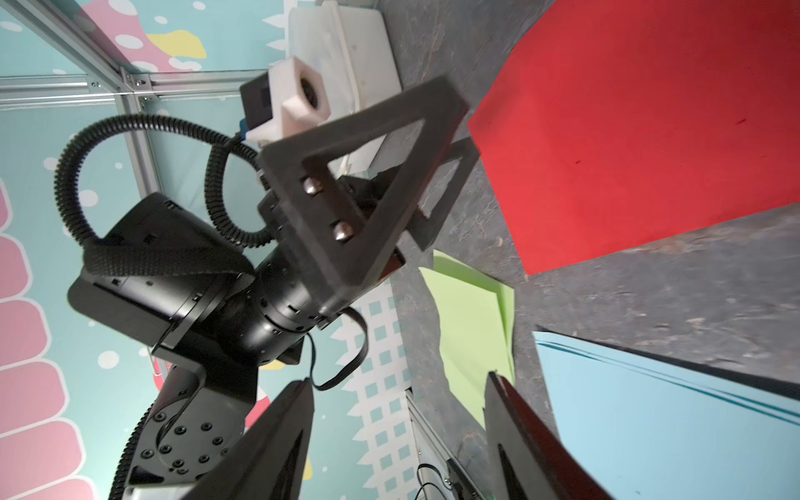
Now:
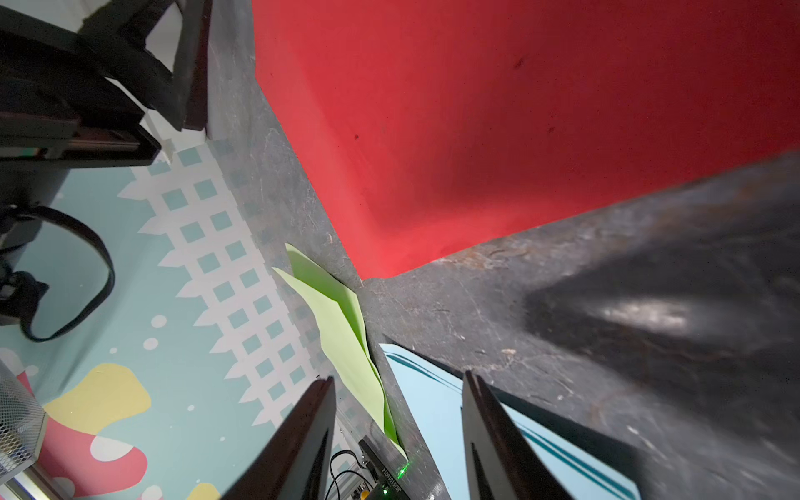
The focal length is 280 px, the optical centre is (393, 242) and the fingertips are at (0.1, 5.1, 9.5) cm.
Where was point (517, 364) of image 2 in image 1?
[703, 331]
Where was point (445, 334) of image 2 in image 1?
[621, 314]
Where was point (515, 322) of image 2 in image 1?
[707, 293]
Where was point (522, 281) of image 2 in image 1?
[720, 259]
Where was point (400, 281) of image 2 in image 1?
[579, 272]
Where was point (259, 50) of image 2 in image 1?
[484, 105]
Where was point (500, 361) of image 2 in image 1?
[684, 330]
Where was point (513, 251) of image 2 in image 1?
[716, 237]
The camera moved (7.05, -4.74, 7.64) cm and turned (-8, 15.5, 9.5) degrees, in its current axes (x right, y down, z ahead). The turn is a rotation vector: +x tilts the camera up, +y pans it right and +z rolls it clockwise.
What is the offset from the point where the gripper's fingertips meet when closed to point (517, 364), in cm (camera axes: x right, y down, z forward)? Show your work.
Same point in image 1: (703, 331)
Lens distortion: small
Without the rotation = (703, 331) rotated by (8, -15.5, -9.5) degrees = (572, 241)
Disparity in y = 241 − 364 = -123 px
Pixels from centre = 241 − 242 = -1 px
Depth = (focal length × move down − pixels from centre × move ahead) / disparity = (280 × (-4.74) − (-1) × 7.64) / (-123) = (-1327.2 − (-7.64)) / (-123) = -1319.56 / (-123) = 10.7 cm
Right of the camera ≈ 4.7 cm
Down from the camera ≈ 4.4 cm
From the fingertips = (right, down, depth) − fingertips = (4.7, 4.4, 10.7) − (0.1, 5.1, 9.5) = (4.6, -0.7, 1.2) cm
Would closing now pinch that exact spot? maybe
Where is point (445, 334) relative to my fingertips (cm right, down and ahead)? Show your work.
Same point in image 1: (621, 314)
Lens distortion: small
Without the rotation = (621, 314) rotated by (8, -15.5, -9.5) degrees = (517, 239)
Disparity in y = 239 − 334 = -95 px
Pixels from centre = 239 − 242 = -3 px
Depth = (focal length × move down − pixels from centre × move ahead) / disparity = (280 × (-4.74) − (-3) × 7.64) / (-95) = (-1327.2 − (-22.92)) / (-95) = -1304.28 / (-95) = 13.7 cm
Right of the camera ≈ 2.5 cm
Down from the camera ≈ 4.2 cm
From the fingertips = (right, down, depth) − fingertips = (2.5, 4.2, 13.7) − (0.1, 5.1, 9.5) = (2.4, -0.9, 4.2) cm
Would closing now pinch that exact spot? no
